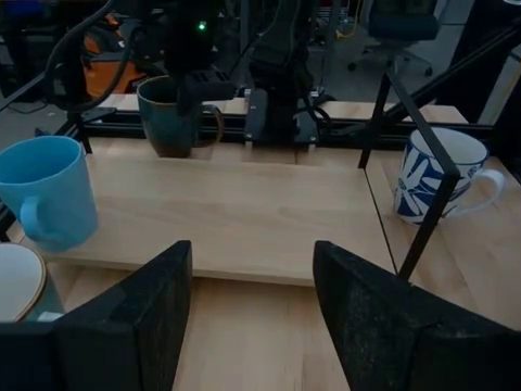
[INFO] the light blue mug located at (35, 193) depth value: 31.5cm
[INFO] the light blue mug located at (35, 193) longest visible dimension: 12.1cm
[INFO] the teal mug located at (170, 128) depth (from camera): 52.5cm
